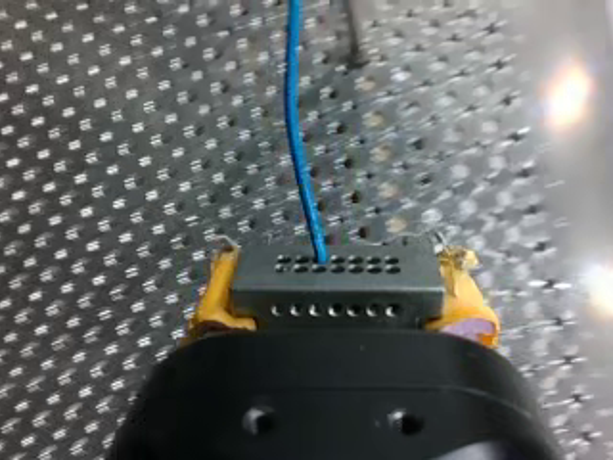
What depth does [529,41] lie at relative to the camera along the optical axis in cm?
30.5

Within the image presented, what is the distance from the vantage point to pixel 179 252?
0.33 metres

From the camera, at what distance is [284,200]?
321 millimetres

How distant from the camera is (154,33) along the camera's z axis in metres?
0.34

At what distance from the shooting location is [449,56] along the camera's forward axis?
31.1cm

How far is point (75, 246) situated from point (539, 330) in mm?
263

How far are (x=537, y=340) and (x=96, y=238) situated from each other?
25.1 centimetres

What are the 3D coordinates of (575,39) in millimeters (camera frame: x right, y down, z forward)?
(143, -101, 301)

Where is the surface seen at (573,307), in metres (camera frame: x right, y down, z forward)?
(0.139, 0.040, 0.293)

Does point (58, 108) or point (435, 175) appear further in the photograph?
point (58, 108)

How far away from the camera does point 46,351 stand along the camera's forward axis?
339 mm

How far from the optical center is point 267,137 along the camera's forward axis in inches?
12.80

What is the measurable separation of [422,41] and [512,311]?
6.06 inches

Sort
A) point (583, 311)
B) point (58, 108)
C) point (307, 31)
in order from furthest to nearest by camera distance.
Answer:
point (58, 108), point (307, 31), point (583, 311)

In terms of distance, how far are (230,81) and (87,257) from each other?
0.429 feet

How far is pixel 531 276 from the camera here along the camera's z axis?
0.974 ft

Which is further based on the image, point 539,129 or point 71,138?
point 71,138
